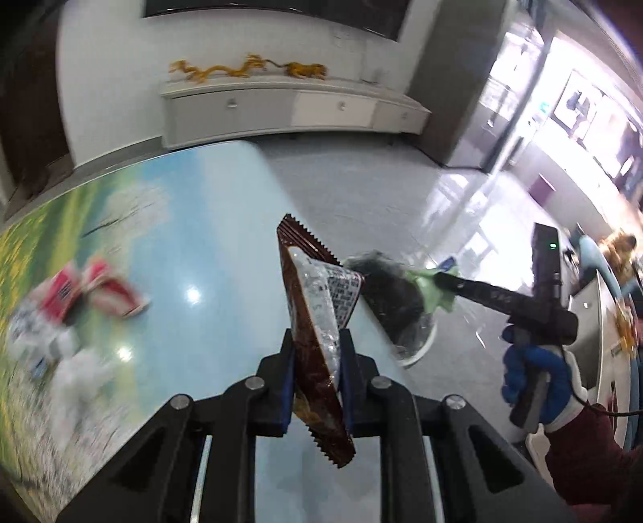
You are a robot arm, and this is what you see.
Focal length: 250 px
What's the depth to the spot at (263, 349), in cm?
17 centimetres.
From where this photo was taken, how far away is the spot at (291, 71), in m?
Around 0.99 metres.
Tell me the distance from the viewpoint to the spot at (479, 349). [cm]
It's roughly 76 centimetres from the lens.
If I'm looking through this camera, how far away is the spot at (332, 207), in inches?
Around 40 inches.
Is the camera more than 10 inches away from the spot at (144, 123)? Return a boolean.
true
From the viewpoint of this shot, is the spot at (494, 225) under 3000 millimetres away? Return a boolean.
true
